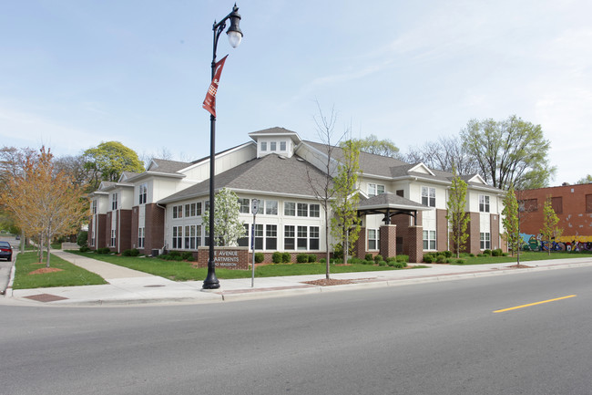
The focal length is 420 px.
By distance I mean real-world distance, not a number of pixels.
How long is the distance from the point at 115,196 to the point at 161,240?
11800 millimetres

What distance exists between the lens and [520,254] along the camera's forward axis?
117 feet

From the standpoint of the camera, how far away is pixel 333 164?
3180cm

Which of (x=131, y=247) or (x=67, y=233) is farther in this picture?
(x=131, y=247)

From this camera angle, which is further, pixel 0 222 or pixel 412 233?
pixel 0 222

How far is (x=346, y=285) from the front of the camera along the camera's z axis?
49.1ft

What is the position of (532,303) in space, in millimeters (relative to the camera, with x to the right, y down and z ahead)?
(6068, 2712, 10680)

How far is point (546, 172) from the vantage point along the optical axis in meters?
54.4

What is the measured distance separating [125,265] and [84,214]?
15.6 feet

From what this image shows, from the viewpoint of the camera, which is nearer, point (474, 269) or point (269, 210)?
point (474, 269)

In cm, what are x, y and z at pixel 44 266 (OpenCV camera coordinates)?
(-1286, 354, 2125)

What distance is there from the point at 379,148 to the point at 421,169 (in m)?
32.9

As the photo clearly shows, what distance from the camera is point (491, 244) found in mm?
38969

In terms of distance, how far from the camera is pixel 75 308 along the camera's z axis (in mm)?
10445

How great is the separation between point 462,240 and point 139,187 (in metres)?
26.3

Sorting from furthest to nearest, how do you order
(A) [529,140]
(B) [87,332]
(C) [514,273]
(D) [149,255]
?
(A) [529,140] → (D) [149,255] → (C) [514,273] → (B) [87,332]

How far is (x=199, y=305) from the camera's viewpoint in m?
11.1

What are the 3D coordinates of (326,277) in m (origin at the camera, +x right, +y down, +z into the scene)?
(1.19, 3.12, 16.20)

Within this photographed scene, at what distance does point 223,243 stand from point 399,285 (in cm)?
1071

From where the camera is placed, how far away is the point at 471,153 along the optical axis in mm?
57469

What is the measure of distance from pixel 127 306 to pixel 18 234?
8448 cm

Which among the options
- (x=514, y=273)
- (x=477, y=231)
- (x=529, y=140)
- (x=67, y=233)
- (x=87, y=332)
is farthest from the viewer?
(x=529, y=140)

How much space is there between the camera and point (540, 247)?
50656 millimetres
